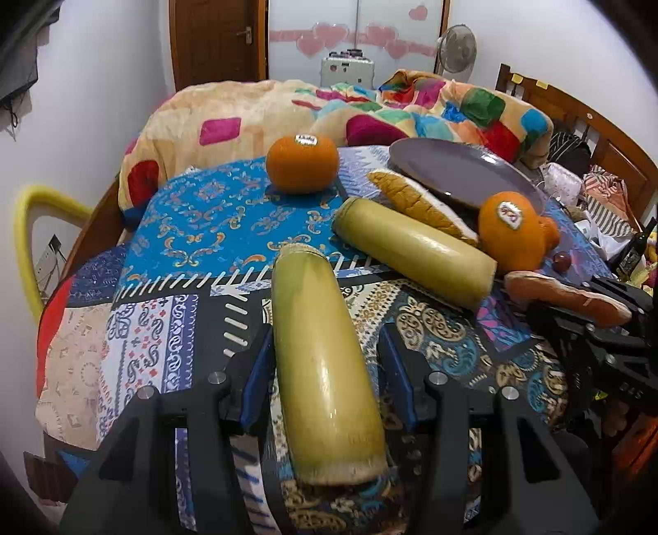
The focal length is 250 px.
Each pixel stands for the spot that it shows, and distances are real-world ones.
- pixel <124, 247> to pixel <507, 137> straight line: 951 mm
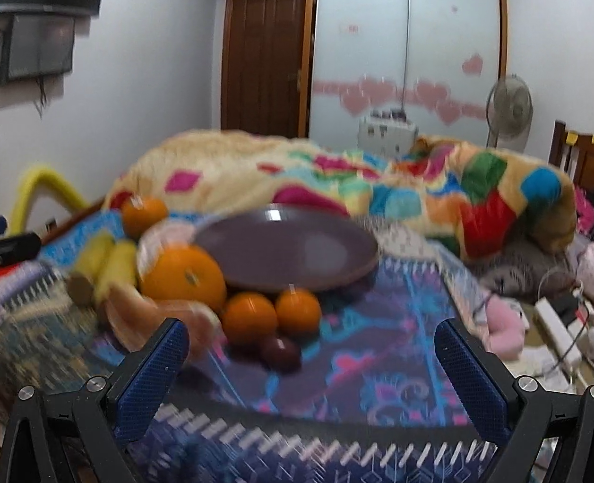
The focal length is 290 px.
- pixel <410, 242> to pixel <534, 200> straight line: 383 mm
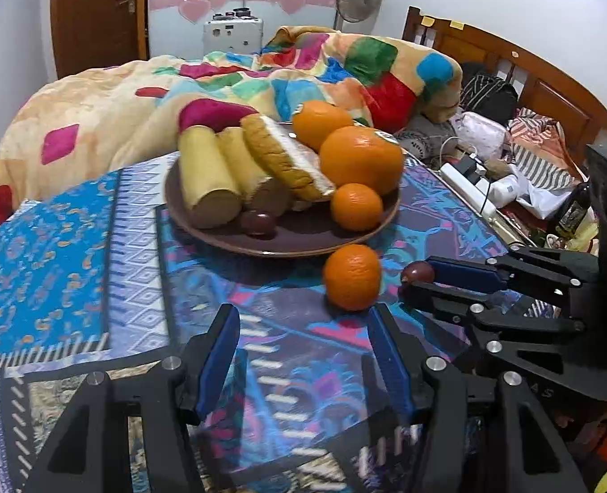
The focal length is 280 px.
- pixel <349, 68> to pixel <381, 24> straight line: 1311 mm
